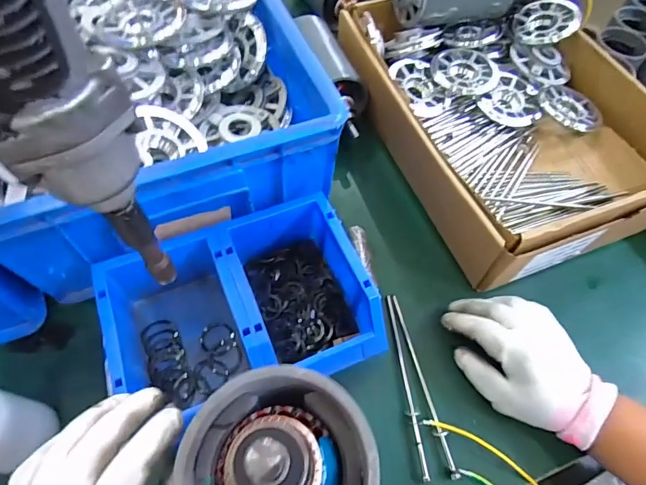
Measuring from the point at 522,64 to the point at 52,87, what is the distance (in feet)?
1.725

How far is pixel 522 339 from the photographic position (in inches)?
13.50

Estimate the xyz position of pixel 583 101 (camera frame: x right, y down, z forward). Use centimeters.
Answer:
(30.8, -16.6, 49.0)

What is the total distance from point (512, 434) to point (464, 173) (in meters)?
0.265

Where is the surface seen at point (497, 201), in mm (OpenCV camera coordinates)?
(183, -43, 437)

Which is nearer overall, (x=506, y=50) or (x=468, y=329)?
(x=468, y=329)

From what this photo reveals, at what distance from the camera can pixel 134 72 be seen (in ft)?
1.181

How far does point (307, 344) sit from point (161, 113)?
0.242 m

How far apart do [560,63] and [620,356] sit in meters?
0.344

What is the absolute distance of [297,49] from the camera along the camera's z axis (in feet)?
1.257

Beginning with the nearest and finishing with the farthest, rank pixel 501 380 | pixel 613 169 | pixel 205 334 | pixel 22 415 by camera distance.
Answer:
pixel 22 415, pixel 501 380, pixel 205 334, pixel 613 169

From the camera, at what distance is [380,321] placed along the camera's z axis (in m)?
0.355

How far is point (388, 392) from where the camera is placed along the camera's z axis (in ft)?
1.212

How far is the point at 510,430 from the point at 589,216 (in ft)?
0.657

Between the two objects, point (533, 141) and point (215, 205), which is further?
point (533, 141)

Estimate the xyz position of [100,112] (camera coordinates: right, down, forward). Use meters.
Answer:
(-0.070, -0.041, 0.131)

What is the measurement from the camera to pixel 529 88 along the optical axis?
49.3cm

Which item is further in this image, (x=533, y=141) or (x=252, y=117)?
(x=533, y=141)

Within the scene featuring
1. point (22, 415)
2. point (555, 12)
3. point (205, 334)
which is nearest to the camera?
point (22, 415)

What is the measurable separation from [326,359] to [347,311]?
69mm

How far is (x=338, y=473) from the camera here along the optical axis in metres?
0.178

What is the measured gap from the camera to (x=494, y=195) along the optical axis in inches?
17.37

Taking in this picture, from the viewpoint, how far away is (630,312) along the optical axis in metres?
0.438
